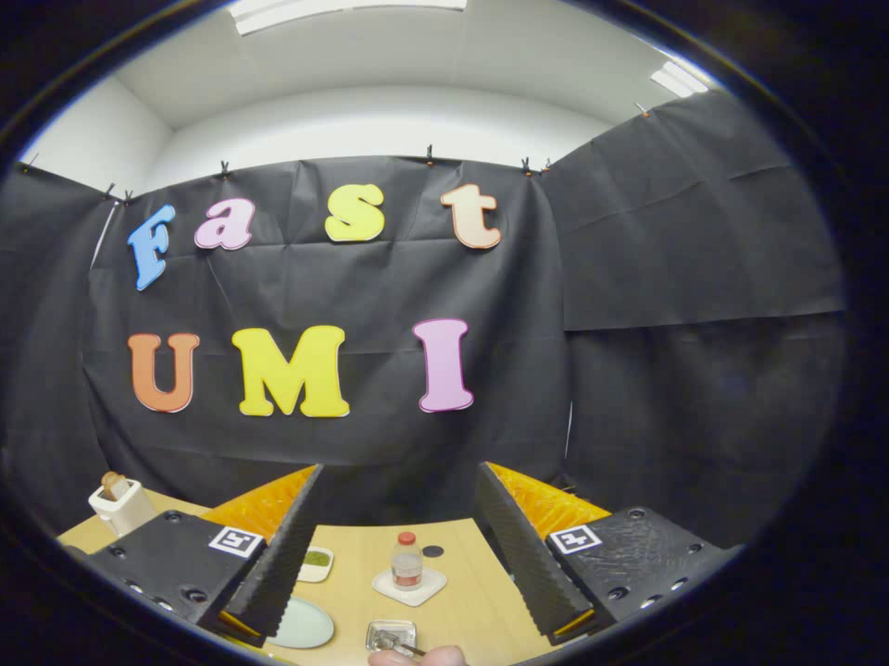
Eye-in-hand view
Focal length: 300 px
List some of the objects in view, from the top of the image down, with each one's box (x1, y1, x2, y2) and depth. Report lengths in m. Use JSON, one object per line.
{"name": "yellow letter", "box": [325, 184, 385, 241], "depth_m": 0.844}
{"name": "orange letter", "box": [441, 184, 501, 249], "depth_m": 0.909}
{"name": "pink letter", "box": [194, 198, 255, 251], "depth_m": 0.764}
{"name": "pink letter", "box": [412, 318, 473, 413], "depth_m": 0.852}
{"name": "yellow letter", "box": [232, 326, 350, 417], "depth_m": 0.795}

